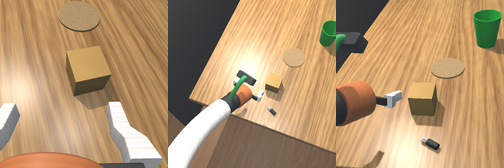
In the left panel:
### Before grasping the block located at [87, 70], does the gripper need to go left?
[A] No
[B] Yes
[A] No

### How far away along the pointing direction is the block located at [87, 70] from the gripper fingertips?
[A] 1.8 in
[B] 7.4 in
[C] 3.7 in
[C] 3.7 in

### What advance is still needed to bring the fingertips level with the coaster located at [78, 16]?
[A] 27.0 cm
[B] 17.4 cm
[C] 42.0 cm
[A] 27.0 cm

